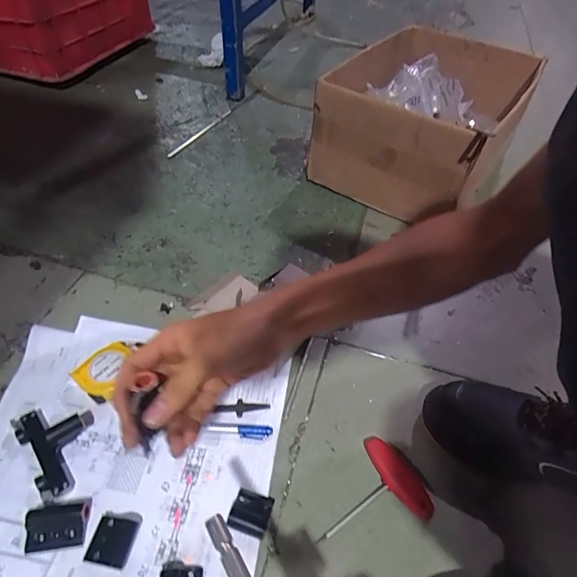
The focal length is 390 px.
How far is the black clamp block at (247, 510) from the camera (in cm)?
40.8
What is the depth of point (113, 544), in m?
0.375
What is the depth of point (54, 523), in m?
0.379
